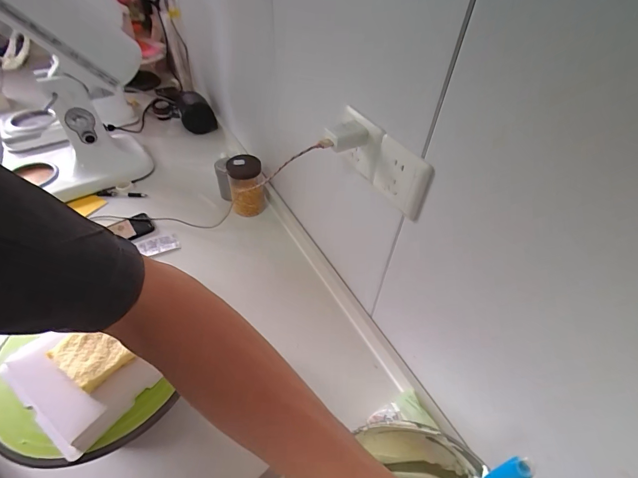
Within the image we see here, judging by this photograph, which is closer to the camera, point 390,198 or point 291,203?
point 390,198

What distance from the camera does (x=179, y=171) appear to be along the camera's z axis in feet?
3.319

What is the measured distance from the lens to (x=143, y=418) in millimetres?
440

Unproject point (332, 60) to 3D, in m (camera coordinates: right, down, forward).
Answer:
(0.019, -0.252, 0.465)

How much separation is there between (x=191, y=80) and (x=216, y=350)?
127.6 cm

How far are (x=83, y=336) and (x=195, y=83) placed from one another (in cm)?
103.4

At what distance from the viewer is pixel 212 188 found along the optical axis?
92.9 cm

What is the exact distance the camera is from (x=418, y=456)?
386 millimetres

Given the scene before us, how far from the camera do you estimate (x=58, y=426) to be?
1.350 ft

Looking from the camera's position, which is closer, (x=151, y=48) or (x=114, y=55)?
(x=114, y=55)

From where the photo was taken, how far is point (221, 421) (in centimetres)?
23.0

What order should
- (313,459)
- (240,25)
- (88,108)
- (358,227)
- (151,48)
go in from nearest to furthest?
(313,459)
(358,227)
(240,25)
(88,108)
(151,48)

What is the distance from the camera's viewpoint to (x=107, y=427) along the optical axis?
1.387 feet

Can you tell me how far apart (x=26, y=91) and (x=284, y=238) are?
0.914 metres

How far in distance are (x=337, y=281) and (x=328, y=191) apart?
200mm

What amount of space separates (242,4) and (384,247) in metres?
0.581

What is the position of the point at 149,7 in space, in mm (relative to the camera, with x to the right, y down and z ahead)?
(-679, -930, 1326)

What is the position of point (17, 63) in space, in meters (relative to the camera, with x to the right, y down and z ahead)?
(-0.849, -0.494, 0.931)

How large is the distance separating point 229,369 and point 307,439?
0.069 metres

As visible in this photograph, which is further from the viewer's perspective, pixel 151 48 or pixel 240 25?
pixel 151 48

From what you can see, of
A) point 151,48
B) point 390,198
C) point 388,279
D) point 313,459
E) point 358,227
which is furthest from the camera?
point 151,48

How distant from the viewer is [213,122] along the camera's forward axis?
1137mm

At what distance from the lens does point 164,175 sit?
0.999 metres
